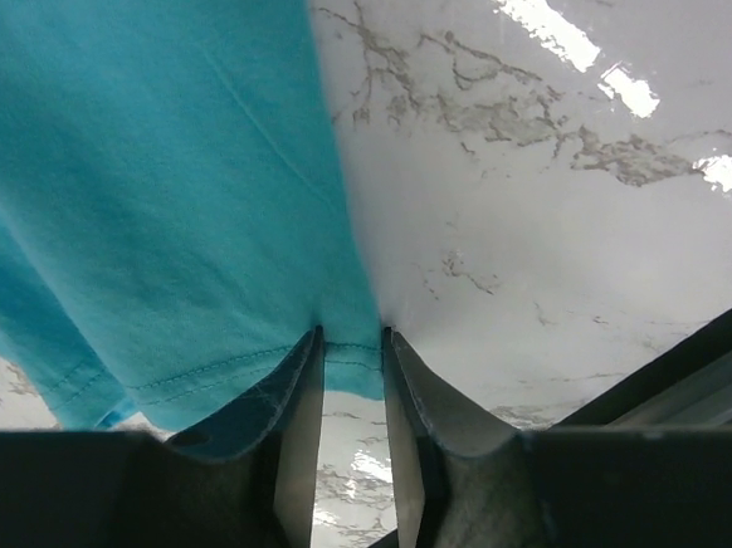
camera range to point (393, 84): 11 centimeters
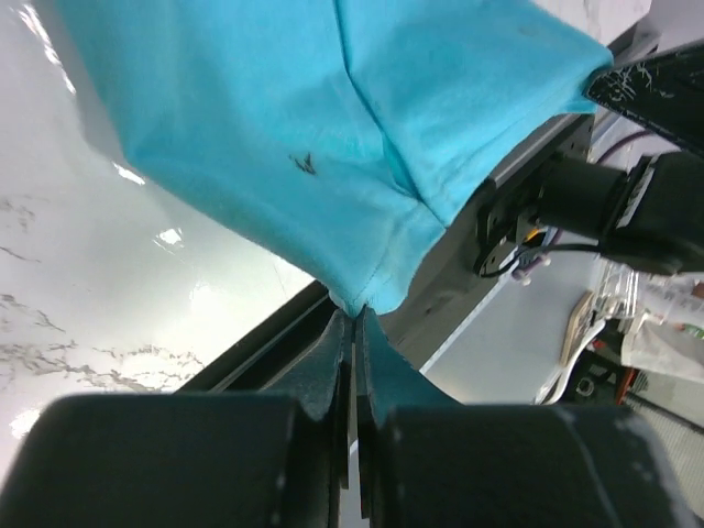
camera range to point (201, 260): 17 centimeters
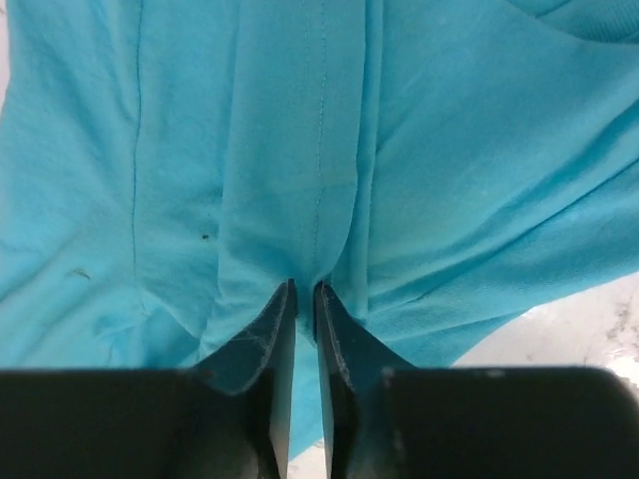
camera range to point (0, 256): 22 centimeters
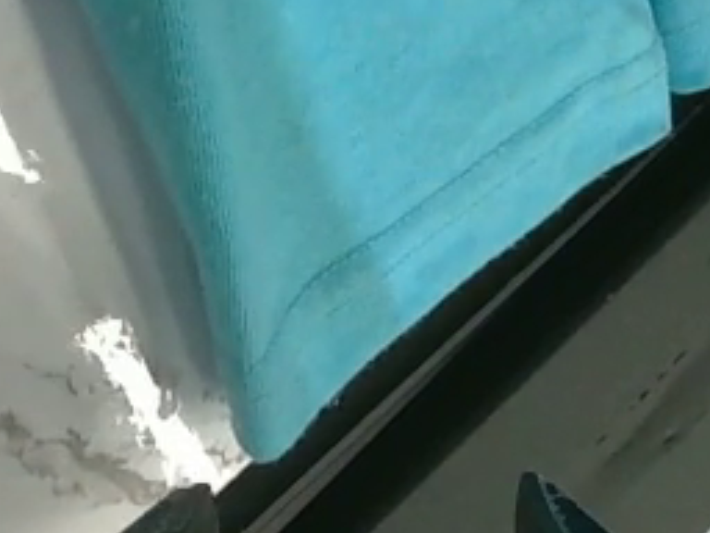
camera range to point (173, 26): 12 centimeters
